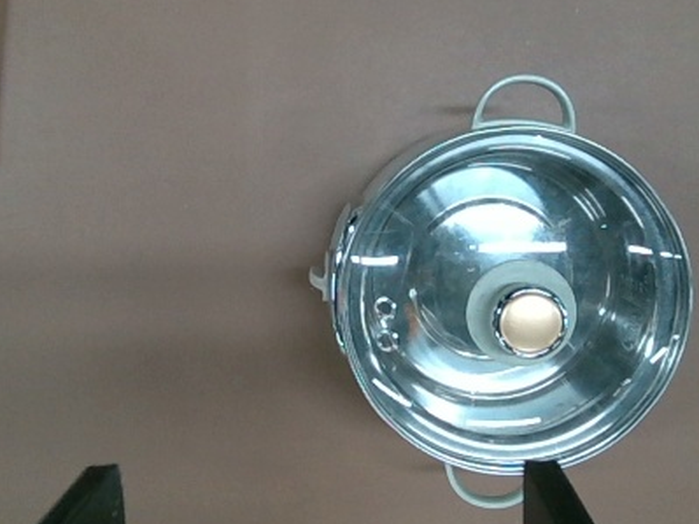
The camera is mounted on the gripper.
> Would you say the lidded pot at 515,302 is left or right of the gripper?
Right.
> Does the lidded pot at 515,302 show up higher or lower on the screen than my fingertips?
Higher.
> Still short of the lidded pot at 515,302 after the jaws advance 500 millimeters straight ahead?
Nope.
